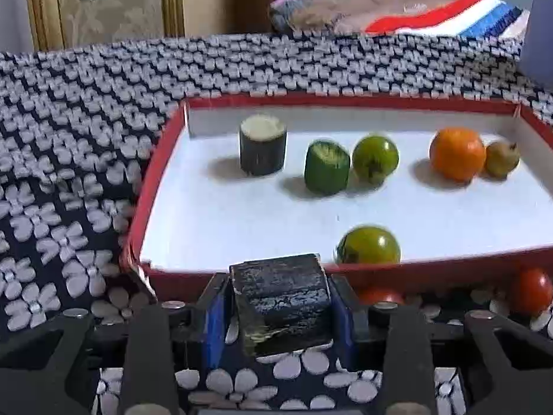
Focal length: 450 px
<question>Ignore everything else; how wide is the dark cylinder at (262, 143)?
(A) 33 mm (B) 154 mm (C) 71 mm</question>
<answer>A</answer>
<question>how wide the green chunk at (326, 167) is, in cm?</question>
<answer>3.2 cm</answer>
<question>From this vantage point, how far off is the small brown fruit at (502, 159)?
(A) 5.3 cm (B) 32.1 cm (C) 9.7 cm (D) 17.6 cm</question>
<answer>B</answer>
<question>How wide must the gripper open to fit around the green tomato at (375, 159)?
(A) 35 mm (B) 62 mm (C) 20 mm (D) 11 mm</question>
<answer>A</answer>
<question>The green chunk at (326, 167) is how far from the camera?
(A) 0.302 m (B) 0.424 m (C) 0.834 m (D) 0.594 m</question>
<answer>A</answer>
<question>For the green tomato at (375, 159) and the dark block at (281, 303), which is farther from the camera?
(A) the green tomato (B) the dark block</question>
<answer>A</answer>
